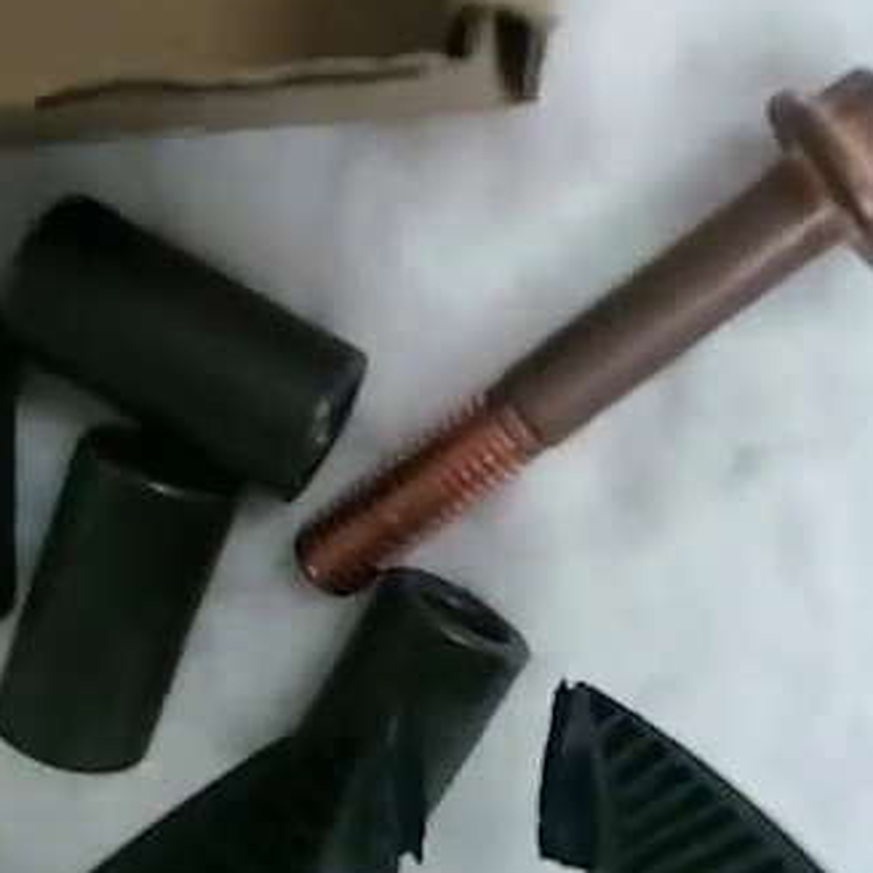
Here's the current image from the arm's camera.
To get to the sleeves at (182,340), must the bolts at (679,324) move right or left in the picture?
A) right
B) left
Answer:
B
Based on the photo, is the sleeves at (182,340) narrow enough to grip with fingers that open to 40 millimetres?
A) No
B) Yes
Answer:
B
